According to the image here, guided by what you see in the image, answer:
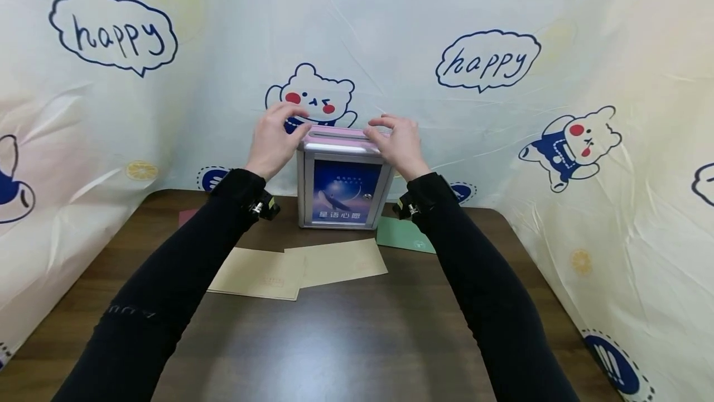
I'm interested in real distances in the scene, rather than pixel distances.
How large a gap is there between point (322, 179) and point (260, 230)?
242mm

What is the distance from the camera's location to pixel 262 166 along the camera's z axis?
0.39 metres

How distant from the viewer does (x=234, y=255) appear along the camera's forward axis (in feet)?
1.88

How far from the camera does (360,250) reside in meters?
0.64

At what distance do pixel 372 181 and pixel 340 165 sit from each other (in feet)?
0.27

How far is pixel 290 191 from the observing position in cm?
75.4

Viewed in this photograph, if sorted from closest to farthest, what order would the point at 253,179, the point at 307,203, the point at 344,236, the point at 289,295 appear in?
the point at 253,179 < the point at 289,295 < the point at 307,203 < the point at 344,236

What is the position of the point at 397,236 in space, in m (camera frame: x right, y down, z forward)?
(0.102, 0.107, 0.688)

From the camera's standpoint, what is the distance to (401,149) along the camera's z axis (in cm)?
41.2

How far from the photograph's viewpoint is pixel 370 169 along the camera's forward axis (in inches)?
21.11

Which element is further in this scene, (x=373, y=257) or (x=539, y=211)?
(x=539, y=211)

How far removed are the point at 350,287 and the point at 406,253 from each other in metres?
0.17

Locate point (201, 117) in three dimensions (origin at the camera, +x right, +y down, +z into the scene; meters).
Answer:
(-0.333, -0.195, 0.550)

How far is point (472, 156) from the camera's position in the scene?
2.180 ft

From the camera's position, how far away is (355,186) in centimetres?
56.5

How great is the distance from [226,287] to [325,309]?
20.3cm

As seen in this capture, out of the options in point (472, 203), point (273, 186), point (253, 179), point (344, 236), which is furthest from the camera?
point (472, 203)

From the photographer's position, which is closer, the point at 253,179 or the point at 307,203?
the point at 253,179

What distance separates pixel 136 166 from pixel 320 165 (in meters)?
0.43

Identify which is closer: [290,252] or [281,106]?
[281,106]

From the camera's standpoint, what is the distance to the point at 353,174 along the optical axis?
0.54 m

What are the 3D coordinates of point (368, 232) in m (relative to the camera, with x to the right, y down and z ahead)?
(0.023, 0.095, 0.683)

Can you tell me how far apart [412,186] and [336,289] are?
1.048ft
